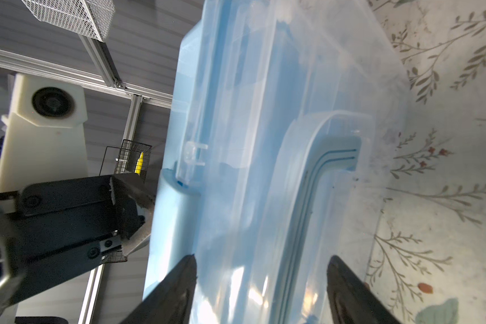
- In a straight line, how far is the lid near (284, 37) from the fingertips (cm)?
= 10.0
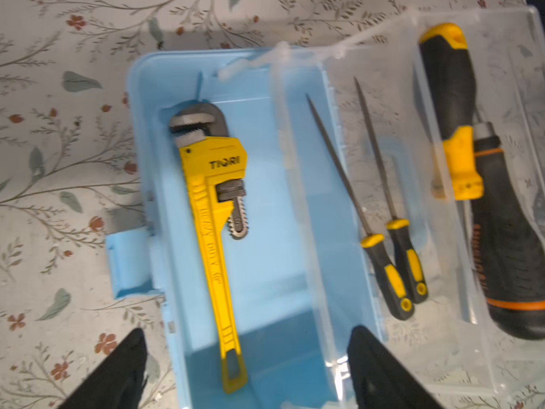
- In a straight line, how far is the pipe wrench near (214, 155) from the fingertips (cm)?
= 16.9
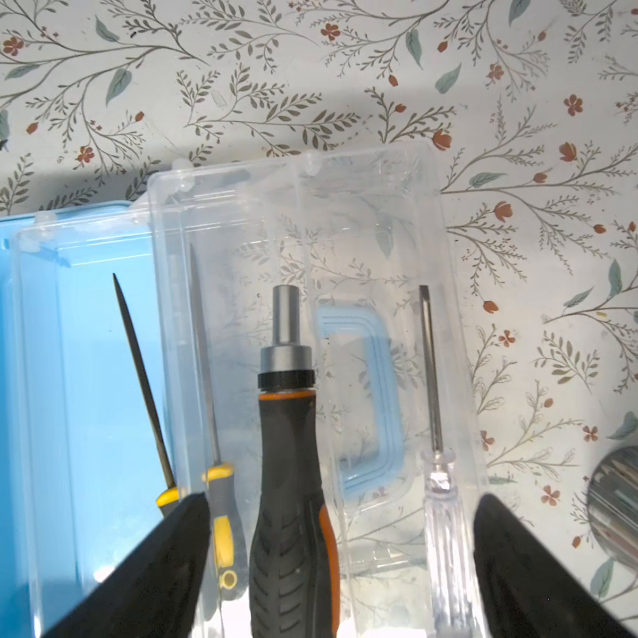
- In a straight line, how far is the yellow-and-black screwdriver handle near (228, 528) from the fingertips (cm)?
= 11.6
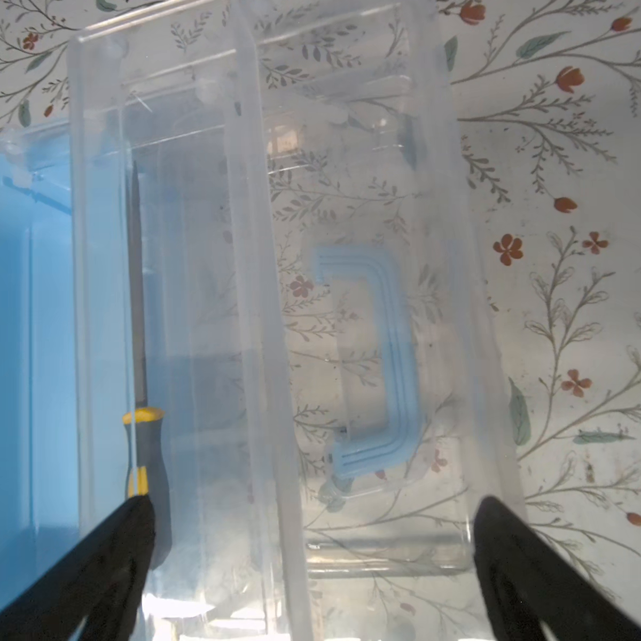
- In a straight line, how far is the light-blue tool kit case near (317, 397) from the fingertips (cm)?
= 13.3
